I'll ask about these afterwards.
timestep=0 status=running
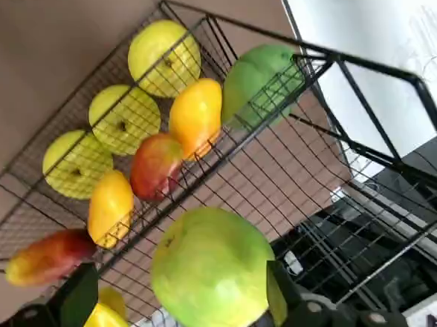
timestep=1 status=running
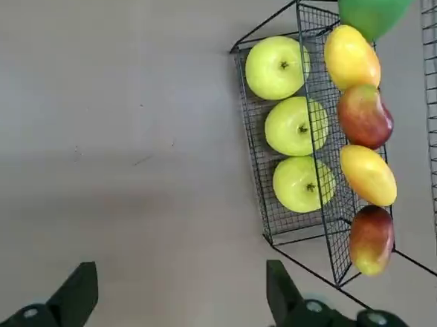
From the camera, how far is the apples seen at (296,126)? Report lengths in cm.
Roughly 50.6 cm from the viewpoint.
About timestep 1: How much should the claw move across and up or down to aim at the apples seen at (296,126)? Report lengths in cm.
17.6 cm to the right and 7.6 cm up, roughly.
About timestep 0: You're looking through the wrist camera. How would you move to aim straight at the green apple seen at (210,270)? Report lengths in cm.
Slide 1.5 cm to the right and 1.4 cm down.
